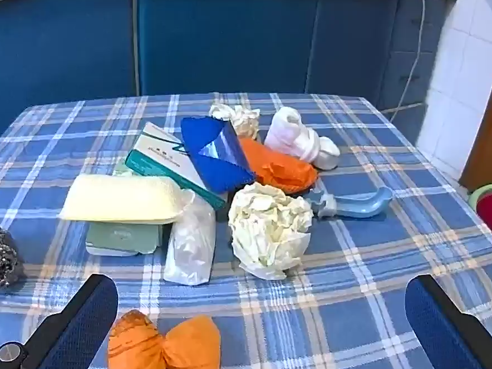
Jaw opening for the white plastic bag at (192, 243)? Answer in m. Just the number.
0.03

the white plastic bag at (192, 243) or the blue packet at (217, 151) nearer to camera
white plastic bag

which of the orange bag at (278, 165) and the cream paper ball at (270, 229) does the camera see from farther away
orange bag

Quick one: depth of the orange crumpled wrapper at (164, 357)? Answer in m. Just the number.
0.16

